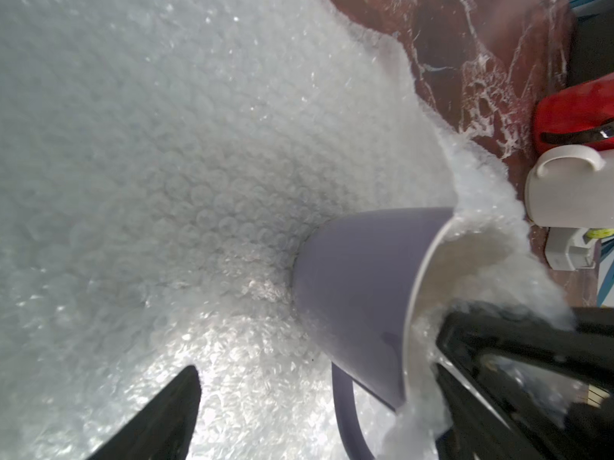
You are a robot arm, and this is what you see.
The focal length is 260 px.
Down or up: in the picture, where is the white mug located at [579, 189] compared with the red mug located at [594, 115]? Return JSON.
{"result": "down"}

Looking at the image, are the gripper's fingertips to the left or to the right of the red mug located at [594, 115]? Return JSON.
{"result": "left"}

From the camera's viewpoint, is the white mug located at [579, 189] to the left of the gripper? Return JSON.
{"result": false}

